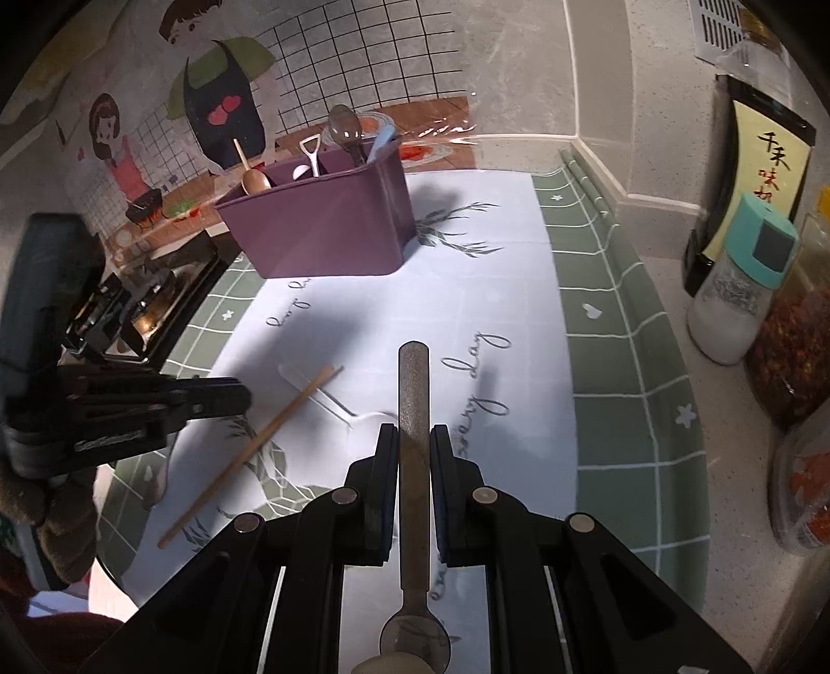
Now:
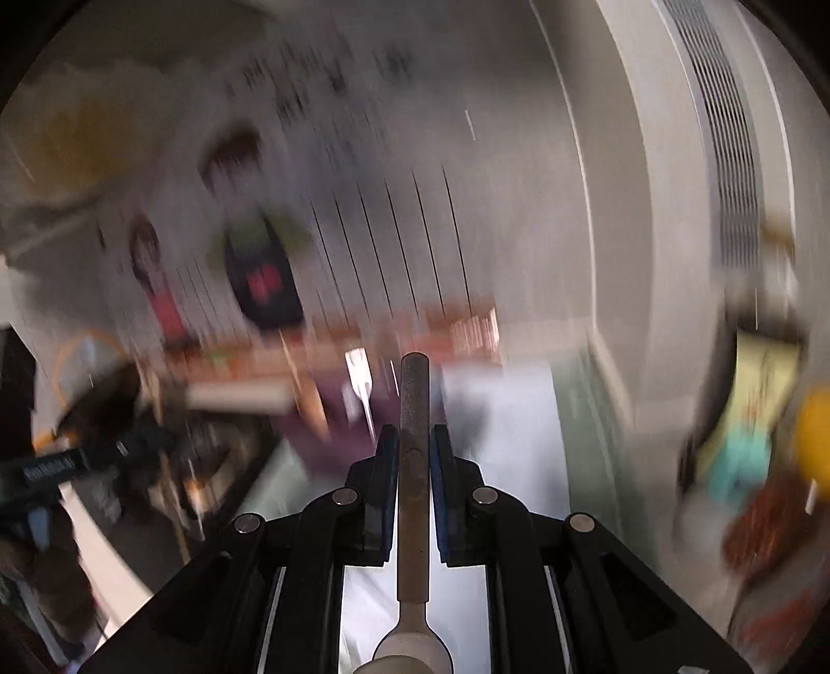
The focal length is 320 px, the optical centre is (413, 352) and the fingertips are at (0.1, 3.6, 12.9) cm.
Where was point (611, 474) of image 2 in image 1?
[613, 280]
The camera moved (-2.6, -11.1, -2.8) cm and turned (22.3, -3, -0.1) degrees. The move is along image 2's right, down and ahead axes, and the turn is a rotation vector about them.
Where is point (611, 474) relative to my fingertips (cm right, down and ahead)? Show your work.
Same point in image 1: (613, 280)
Lens distortion: too large to triangulate
Estimated depth ≈ 27.0 cm
Right of the camera ≈ 20.7 cm
Down from the camera ≈ 12.7 cm
From the fingertips = (right, down, depth) - fingertips = (20.7, 12.7, 27.0) - (0.1, 3.6, 12.9) = (20.6, 9.1, 14.1) cm
Between the fingers? no
